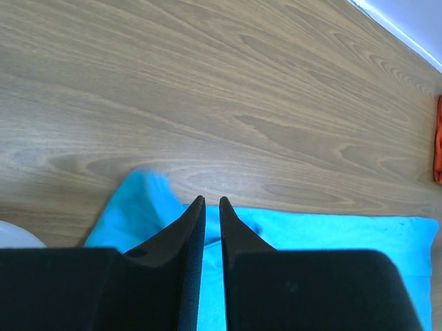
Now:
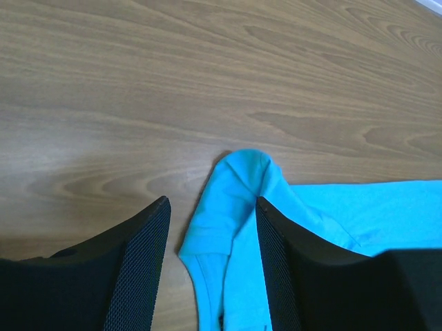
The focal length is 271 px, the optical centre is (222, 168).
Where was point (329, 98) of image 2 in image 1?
[311, 112]
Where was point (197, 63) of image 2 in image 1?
[192, 61]
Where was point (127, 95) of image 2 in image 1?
[122, 81]
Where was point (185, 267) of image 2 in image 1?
hidden
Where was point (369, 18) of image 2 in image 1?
[354, 46]
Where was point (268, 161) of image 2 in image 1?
moved
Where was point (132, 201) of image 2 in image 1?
[114, 183]
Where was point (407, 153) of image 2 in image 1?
[379, 173]
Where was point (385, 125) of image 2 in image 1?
[361, 145]
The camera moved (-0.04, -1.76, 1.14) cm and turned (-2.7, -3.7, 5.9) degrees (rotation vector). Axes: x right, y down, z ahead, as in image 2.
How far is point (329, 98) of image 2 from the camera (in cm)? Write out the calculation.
Same point in image 1: (311, 112)
Lens distortion: small
Corrected for the turn = (311, 112) rotated by (2.7, 3.7, -5.9) degrees = (325, 87)
Parallax in y = 87 - 98 = -11 px
Pixels from centre = 87 - 168 = -81 px
Depth = (focal length × move down - pixels from centre × move ahead) / parallax = (271 × (-1.76) - (-81) × 1.14) / (-11) = (-476.96 - (-92.34)) / (-11) = -384.62 / (-11) = 35.0 cm
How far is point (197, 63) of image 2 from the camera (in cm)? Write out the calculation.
Same point in image 1: (192, 61)
Lens distortion: small
Corrected for the turn = (192, 61) rotated by (2.7, 3.7, -5.9) degrees = (198, 50)
Parallax in y = 50 - 63 = -13 px
Pixels from centre = 50 - 168 = -118 px
Depth = (focal length × move down - pixels from centre × move ahead) / parallax = (271 × (-1.76) - (-118) × 1.14) / (-13) = (-476.96 - (-134.52)) / (-13) = -342.44 / (-13) = 26.3 cm
